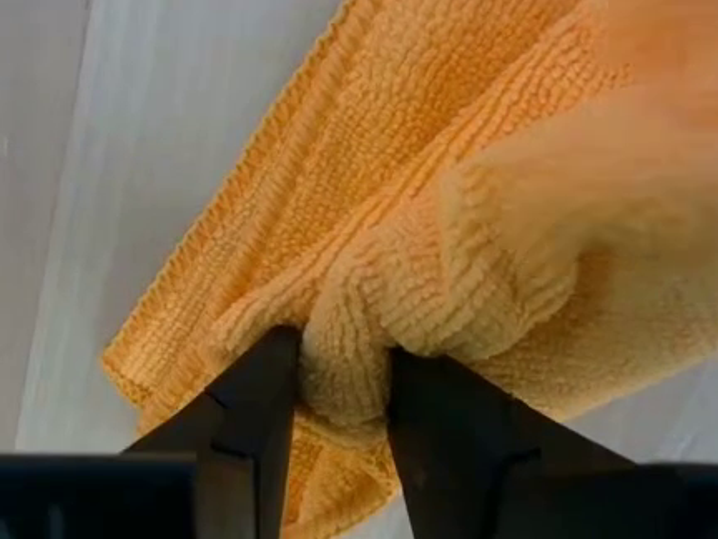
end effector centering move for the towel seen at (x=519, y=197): right 3cm, then up 3cm
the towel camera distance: 9cm
